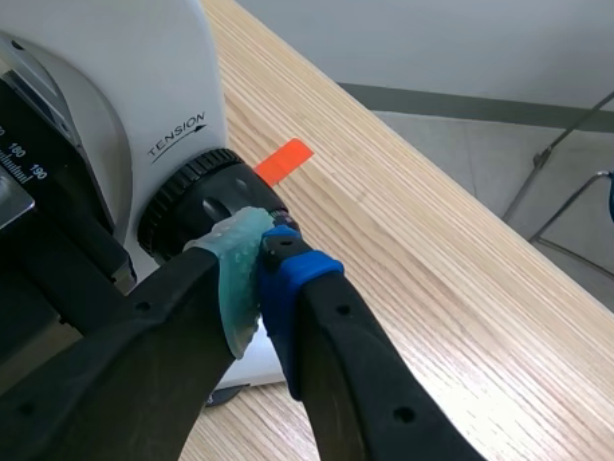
How far is pixel column 36, row 345 from where the picture was taken?
Answer:
Pixel column 36, row 345 has a depth from the camera of 0.136 metres.
Where along the depth axis is pixel column 498, row 213, counting from the camera?
Answer:
Judging by eye, pixel column 498, row 213 is 1.312 metres from the camera.
depth of pixel column 598, row 105
Answer:
Pixel column 598, row 105 appears at a camera distance of 1.348 metres.
How far back is pixel column 453, row 81 relative to pixel column 489, row 15, as seen by the camera?
Answer:
The difference in camera distance, pixel column 453, row 81 minus pixel column 489, row 15, is 0.172 metres.
What's the range from the camera to pixel column 337, row 203?
Answer:
Relative to the camera, pixel column 337, row 203 sits at a depth of 0.387 metres.
